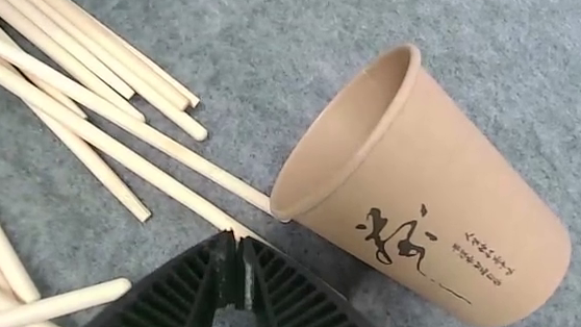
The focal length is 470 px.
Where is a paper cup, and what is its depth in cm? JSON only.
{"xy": [419, 206], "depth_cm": 12.3}
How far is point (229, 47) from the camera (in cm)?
16.9
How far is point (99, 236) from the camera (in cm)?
14.8
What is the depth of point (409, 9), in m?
0.199
